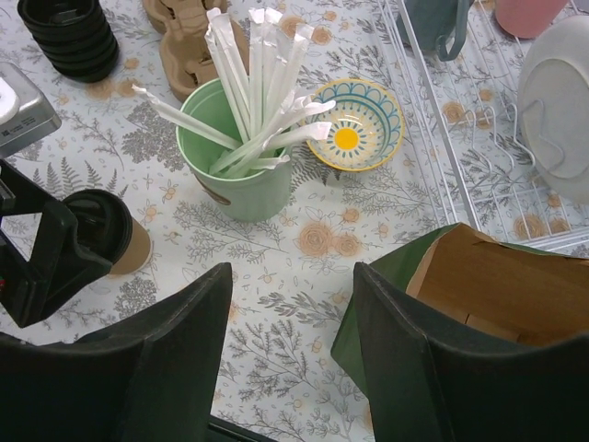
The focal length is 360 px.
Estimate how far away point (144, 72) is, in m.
0.51
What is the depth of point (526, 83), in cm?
43.1
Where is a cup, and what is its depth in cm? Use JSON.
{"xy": [252, 198], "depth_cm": 36.5}
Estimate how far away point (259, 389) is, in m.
0.42
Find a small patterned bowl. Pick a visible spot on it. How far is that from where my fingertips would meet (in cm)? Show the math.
Where the fingertips would meet: at (291, 271), depth ~ 14.9 cm
Small patterned bowl: at (366, 131), depth ~ 48.0 cm
Forward = object depth - fingertip depth = 48.0 - 14.9 = 33.1 cm
Right of the fingertips ~ 9.7 cm
Down from the fingertips ~ -14.4 cm
Straight-line distance = sqrt(forward**2 + right**2 + down**2) = sqrt(33.1**2 + 9.7**2 + (-14.4)**2) = 37.4 cm
